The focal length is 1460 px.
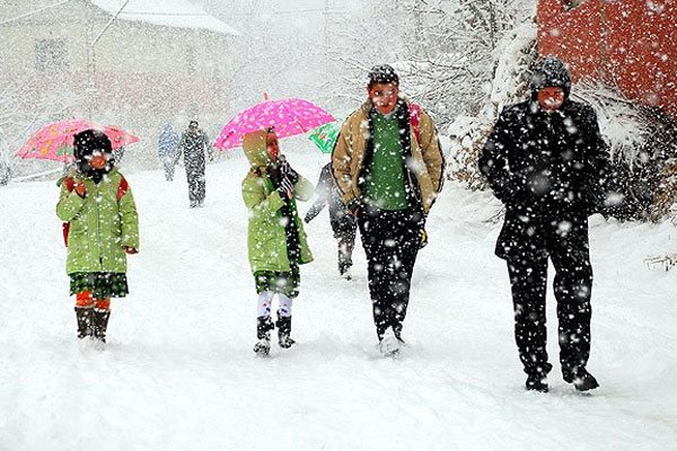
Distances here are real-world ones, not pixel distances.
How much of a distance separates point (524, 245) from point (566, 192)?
0.46m

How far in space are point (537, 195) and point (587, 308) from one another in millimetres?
728

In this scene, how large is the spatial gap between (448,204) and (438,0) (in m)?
6.11

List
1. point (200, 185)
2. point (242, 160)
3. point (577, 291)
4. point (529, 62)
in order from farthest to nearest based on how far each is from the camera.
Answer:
point (242, 160) → point (200, 185) → point (529, 62) → point (577, 291)

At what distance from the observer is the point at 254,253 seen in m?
11.0

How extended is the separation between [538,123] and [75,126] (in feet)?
17.4

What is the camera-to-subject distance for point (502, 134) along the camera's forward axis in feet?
28.8

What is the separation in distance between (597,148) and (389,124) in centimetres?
223

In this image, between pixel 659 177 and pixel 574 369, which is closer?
pixel 574 369

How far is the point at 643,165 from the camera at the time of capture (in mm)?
18344

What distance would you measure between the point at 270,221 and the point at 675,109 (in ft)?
29.3

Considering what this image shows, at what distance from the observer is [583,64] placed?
72.2ft

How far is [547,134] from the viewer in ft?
27.7

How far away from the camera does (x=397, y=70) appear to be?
34.4 m

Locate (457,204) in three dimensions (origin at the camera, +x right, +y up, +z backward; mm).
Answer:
(2452, 430, -30062)

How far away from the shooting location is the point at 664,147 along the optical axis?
18.2 m

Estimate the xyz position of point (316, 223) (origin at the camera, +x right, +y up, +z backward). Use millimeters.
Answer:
(-421, 32, -27922)

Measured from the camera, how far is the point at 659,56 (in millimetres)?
18750

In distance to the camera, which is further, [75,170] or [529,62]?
[529,62]

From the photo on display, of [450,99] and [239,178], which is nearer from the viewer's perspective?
[450,99]

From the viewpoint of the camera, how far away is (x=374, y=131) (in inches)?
407

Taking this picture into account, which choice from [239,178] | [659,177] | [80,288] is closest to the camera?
[80,288]

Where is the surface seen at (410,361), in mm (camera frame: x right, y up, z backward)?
(502, -953, -10227)
